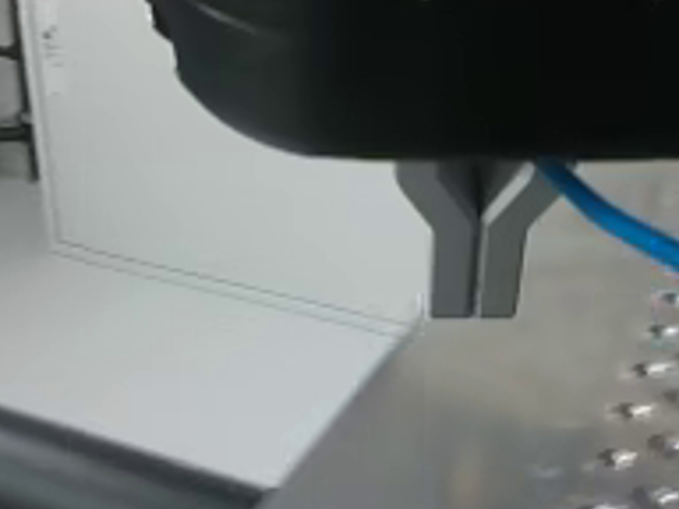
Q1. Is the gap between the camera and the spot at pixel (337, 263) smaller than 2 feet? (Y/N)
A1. N

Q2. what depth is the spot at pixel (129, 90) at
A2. 5.2 feet

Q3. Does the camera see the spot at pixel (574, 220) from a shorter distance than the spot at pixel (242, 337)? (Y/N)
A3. Y

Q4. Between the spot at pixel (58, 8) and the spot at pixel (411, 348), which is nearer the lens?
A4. the spot at pixel (411, 348)

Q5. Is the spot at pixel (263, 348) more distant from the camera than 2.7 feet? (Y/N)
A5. Y

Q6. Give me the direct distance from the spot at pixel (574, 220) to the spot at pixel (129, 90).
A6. 4.3 feet

